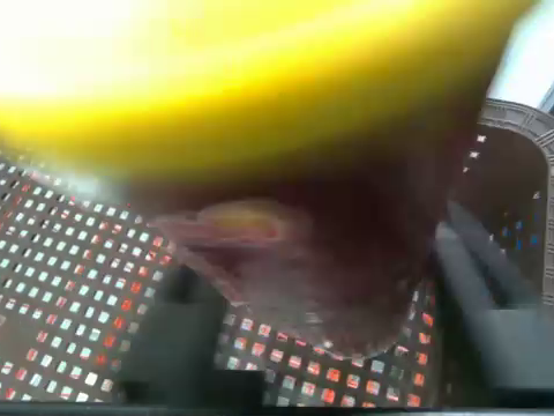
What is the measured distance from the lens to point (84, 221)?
28.6cm

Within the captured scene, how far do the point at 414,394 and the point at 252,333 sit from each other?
0.325ft

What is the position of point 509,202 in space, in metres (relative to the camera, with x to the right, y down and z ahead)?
(0.128, -0.003, 0.200)

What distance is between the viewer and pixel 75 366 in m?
0.241

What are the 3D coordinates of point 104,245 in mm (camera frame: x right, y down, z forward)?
(-123, 27, 275)

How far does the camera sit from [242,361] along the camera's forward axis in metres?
0.222

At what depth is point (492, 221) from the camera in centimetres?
21.6

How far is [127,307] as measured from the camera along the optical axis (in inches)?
9.89

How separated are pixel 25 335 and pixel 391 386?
0.773 feet

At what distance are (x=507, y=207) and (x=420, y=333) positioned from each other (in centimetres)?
8.7

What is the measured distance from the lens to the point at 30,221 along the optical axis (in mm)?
295

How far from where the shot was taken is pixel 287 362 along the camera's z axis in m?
0.222

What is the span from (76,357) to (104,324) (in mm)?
25

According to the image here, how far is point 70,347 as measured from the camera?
0.815 ft

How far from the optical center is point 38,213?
0.967ft

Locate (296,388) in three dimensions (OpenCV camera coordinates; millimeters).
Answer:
(11, 104, 215)

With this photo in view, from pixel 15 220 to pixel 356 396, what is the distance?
0.277 meters
